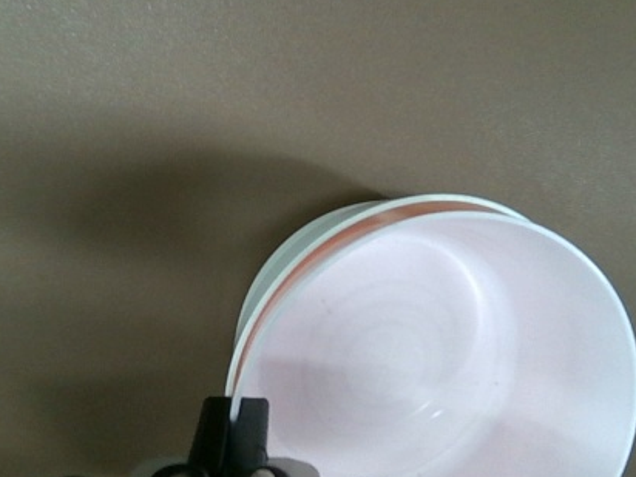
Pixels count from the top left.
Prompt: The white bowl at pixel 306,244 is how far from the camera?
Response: 0.181 m

